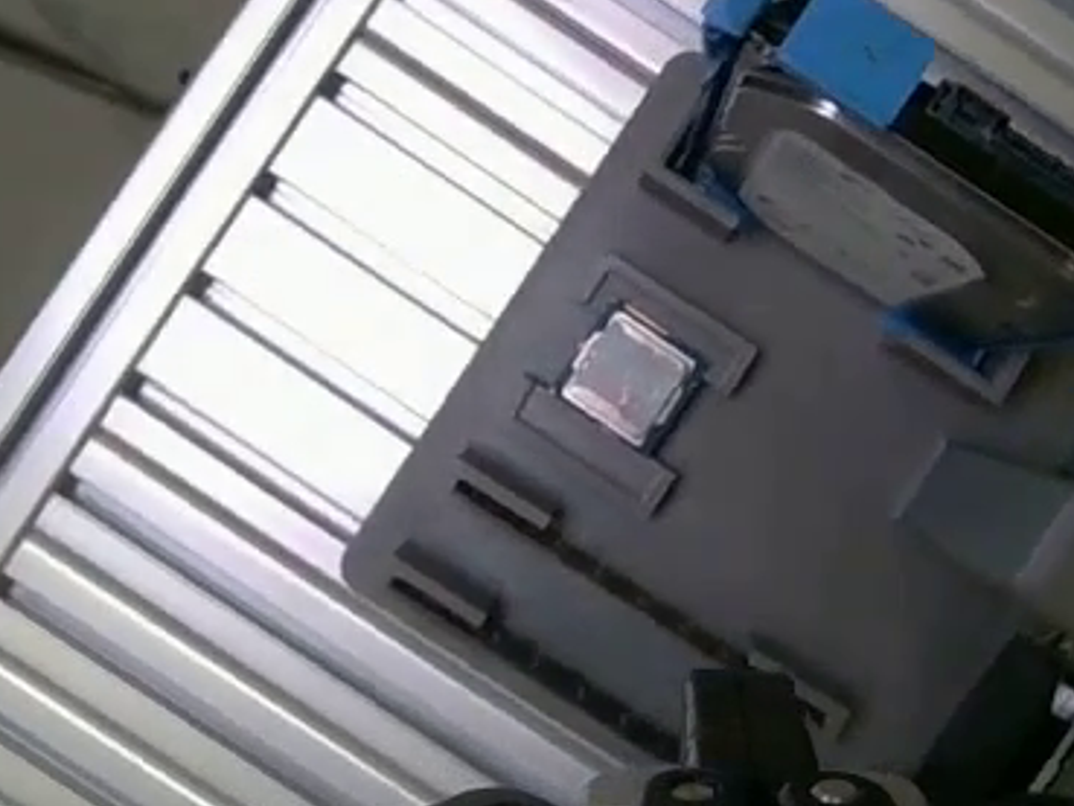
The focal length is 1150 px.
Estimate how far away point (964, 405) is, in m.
0.369
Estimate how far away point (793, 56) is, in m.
0.215
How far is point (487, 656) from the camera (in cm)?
36.6
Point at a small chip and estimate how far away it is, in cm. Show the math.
Pixel: (633, 376)
Edges: (582, 345), (676, 409)
Apparent span = sqrt((676 - 582)**2 + (409 - 345)**2) = 114 px
Real span ~ 3.5 cm
Distance = focal length * real span / apparent span = 1150 * 3.5 / 114 = 35.3 cm
